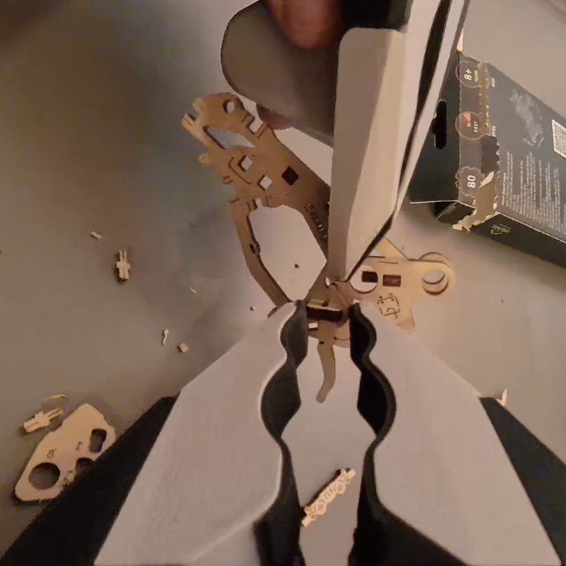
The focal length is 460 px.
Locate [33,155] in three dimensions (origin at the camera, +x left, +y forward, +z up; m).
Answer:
(0.084, 0.177, 0.040)

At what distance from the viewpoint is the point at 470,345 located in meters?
0.248

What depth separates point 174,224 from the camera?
7.58 inches

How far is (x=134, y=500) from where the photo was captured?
0.070m

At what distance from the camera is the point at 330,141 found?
166 mm

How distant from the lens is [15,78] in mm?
184

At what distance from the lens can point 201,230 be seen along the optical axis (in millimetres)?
197

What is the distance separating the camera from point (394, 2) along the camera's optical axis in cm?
11.0

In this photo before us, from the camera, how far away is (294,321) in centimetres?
12.3

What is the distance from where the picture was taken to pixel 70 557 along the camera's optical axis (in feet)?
0.204

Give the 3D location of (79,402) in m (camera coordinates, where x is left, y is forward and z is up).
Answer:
(0.067, 0.156, -0.042)
